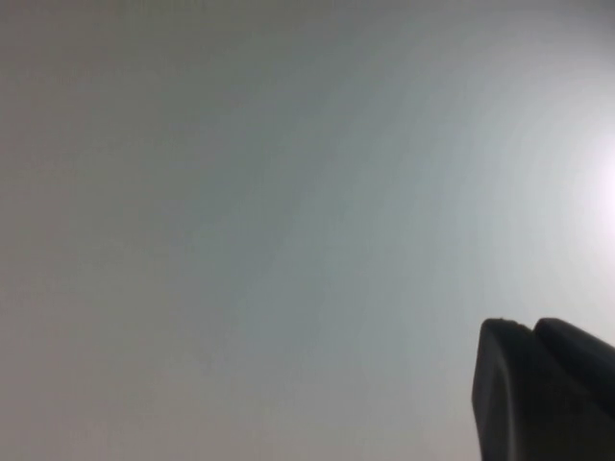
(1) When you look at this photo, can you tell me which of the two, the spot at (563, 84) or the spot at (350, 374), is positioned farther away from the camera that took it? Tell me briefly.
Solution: Farther: the spot at (563, 84)
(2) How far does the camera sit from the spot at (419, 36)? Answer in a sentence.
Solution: That's 50.6 centimetres.
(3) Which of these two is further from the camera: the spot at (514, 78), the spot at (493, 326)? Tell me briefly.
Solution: Probably the spot at (514, 78).
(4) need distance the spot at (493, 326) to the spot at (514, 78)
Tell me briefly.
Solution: Best guess: 48.4 centimetres.
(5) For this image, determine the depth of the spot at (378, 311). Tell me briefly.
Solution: 46.6 centimetres or so.
